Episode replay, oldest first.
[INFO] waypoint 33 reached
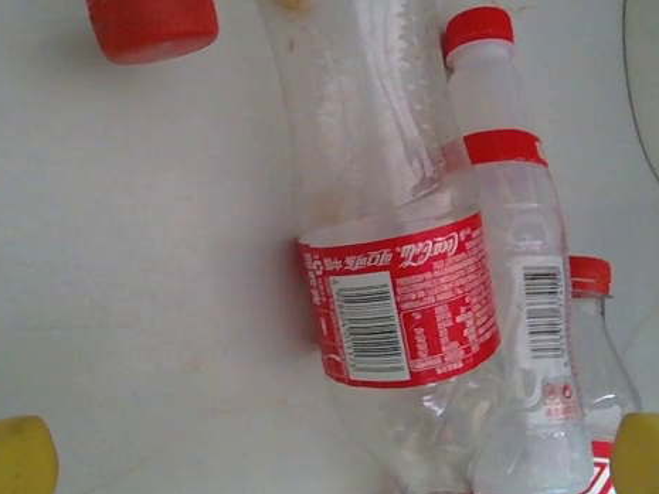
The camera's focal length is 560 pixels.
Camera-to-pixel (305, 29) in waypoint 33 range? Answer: around 166 mm
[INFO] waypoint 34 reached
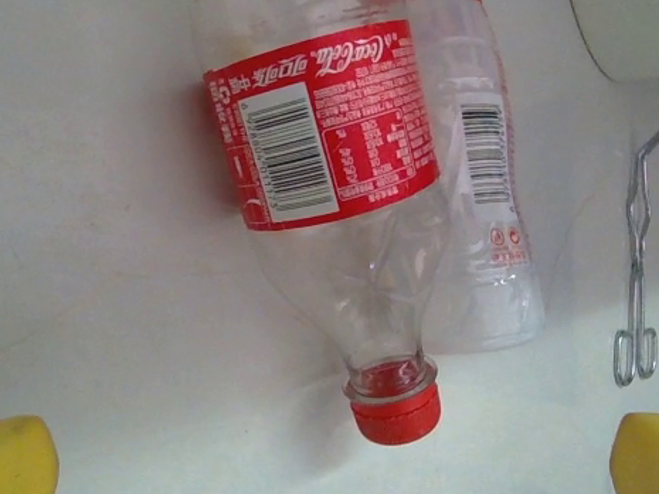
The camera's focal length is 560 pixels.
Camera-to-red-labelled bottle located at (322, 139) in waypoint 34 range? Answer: around 136 mm
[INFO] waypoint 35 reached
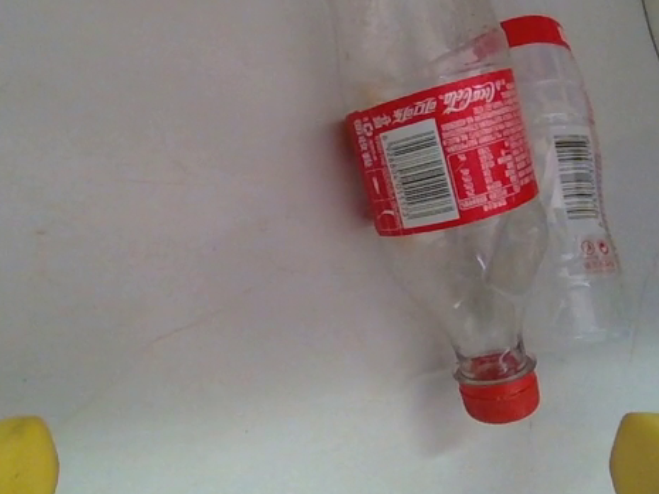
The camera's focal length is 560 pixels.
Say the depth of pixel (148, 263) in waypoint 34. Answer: around 158 mm
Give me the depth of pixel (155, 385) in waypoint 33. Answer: around 165 mm
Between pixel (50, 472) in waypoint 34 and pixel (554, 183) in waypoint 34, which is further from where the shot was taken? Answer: pixel (554, 183) in waypoint 34
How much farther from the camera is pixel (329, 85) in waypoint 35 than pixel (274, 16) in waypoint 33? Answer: 42 mm
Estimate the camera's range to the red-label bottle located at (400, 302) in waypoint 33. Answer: around 159 mm
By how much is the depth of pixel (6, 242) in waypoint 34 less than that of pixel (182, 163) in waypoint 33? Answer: 41 mm
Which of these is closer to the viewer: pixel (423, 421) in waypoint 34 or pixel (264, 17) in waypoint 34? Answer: pixel (264, 17) in waypoint 34
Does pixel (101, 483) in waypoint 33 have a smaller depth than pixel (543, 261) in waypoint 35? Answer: yes
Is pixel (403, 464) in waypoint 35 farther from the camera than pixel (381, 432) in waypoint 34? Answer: yes
